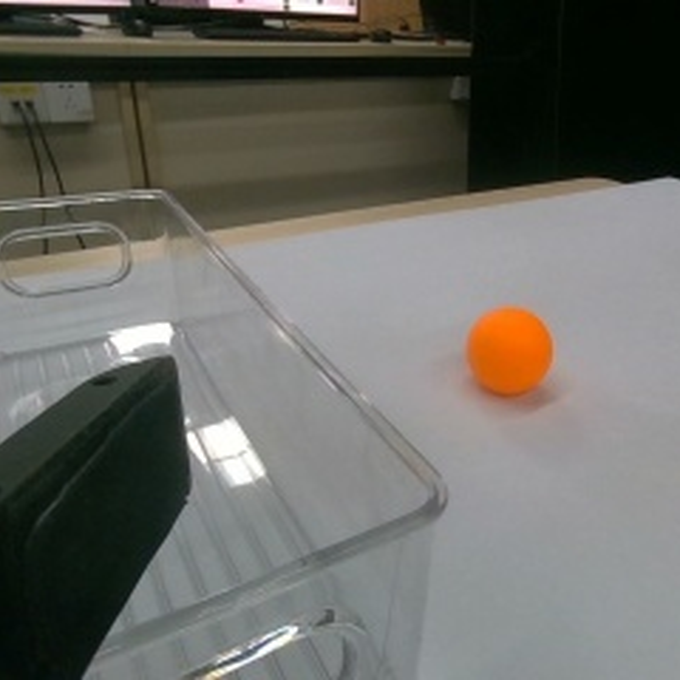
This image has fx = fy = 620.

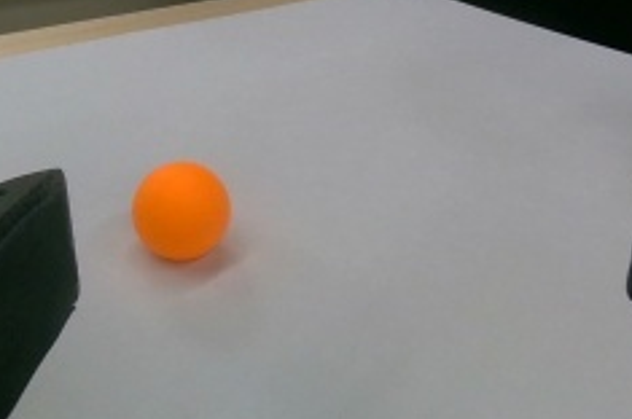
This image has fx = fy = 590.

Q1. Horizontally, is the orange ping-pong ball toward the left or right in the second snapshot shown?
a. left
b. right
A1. a.

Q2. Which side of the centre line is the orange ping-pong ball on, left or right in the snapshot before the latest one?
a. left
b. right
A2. b.

